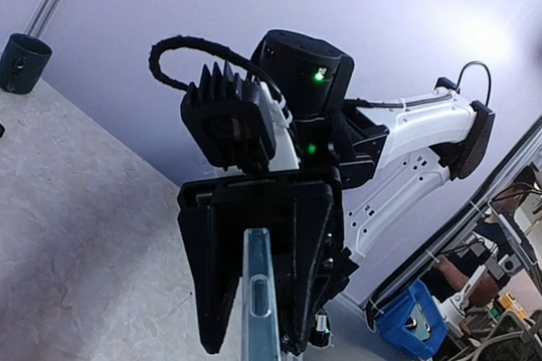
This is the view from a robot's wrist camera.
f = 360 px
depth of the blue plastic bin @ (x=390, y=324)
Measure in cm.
Depth: 74.1 cm.
